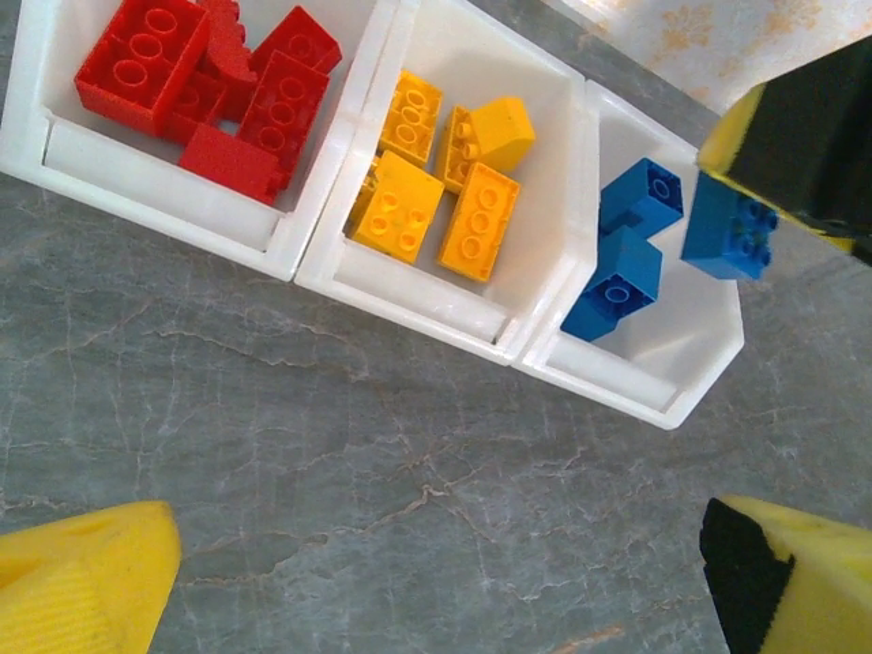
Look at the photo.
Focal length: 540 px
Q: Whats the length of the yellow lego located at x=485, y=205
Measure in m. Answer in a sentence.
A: Judging from the image, the yellow lego located at x=485, y=205 is about 0.066 m long.
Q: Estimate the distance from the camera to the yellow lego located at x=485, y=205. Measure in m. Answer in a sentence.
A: The scene depth at the yellow lego located at x=485, y=205 is 0.319 m.
